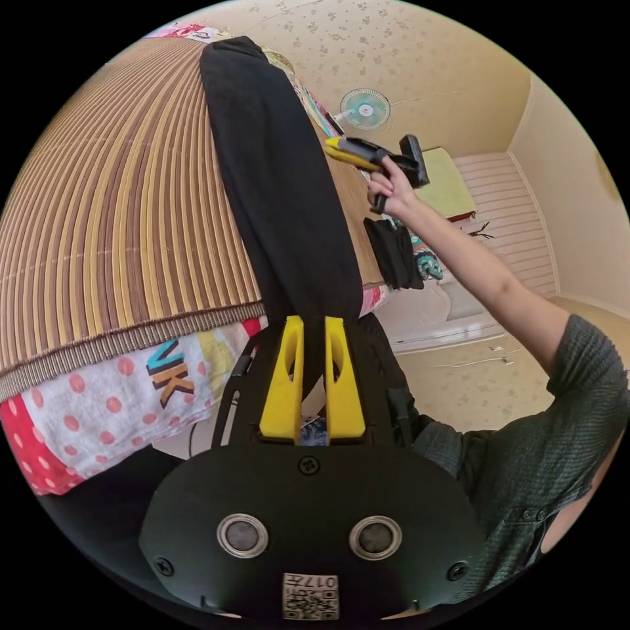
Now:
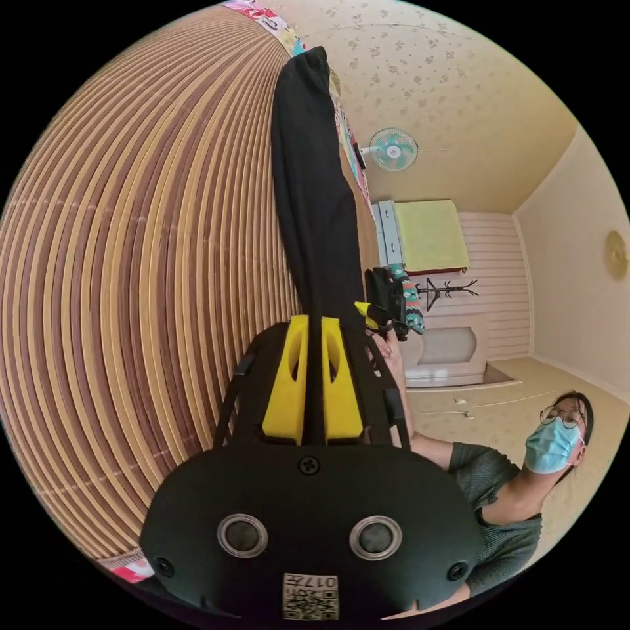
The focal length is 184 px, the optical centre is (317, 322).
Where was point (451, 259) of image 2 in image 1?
[457, 206]
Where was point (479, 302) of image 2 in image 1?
[495, 246]
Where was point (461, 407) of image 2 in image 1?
[498, 353]
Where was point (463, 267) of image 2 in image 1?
[472, 211]
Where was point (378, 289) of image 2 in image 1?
[382, 238]
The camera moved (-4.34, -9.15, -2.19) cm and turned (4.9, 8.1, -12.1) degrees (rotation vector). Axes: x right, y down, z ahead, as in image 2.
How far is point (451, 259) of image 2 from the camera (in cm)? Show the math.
Match in image 1: (457, 206)
Lens distortion: too large to triangulate
Depth ≈ 194.9 cm
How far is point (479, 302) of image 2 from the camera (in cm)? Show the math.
Match in image 1: (495, 246)
Lens distortion: too large to triangulate
Depth ≈ 202.7 cm
